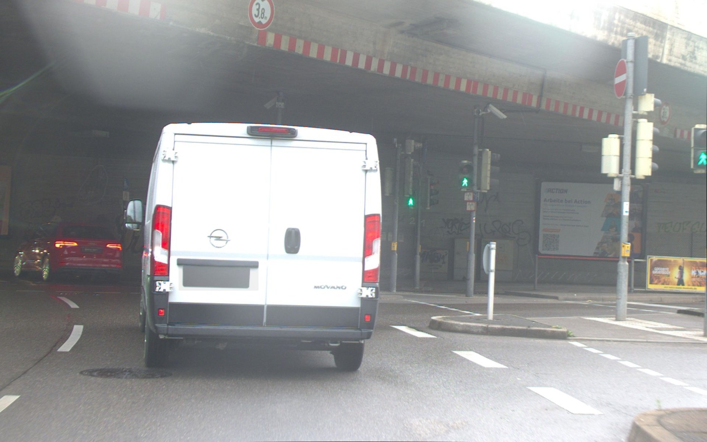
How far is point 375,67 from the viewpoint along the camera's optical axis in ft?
74.4

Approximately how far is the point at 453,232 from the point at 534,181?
11.1ft

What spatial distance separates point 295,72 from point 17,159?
83.7ft

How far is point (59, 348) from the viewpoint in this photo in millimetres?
12807

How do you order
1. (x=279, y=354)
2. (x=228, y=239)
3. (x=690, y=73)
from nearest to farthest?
(x=228, y=239), (x=279, y=354), (x=690, y=73)

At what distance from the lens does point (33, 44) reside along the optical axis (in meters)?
22.5

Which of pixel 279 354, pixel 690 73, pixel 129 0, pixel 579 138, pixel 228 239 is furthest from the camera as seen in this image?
pixel 579 138

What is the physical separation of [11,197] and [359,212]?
3804cm

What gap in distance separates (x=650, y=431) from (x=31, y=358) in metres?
6.28

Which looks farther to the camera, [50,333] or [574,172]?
[574,172]

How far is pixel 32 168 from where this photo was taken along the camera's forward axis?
153 ft

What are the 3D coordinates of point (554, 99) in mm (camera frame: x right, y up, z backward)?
(4349, 2493, -27010)

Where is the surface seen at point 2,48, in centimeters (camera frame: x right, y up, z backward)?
(-643, 308, -2324)

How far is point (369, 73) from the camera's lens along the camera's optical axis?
912 inches

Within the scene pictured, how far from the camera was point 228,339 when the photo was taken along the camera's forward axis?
1039 centimetres

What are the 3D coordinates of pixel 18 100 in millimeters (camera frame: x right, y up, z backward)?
(-9172, 3186, -34797)

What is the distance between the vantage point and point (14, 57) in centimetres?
2445

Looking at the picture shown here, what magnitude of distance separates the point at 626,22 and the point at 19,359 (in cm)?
1559

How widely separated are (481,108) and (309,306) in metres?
18.0

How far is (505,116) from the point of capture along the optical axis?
96.7ft

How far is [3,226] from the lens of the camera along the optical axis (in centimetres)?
4659

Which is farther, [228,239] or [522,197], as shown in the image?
[522,197]

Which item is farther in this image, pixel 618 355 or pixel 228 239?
pixel 618 355
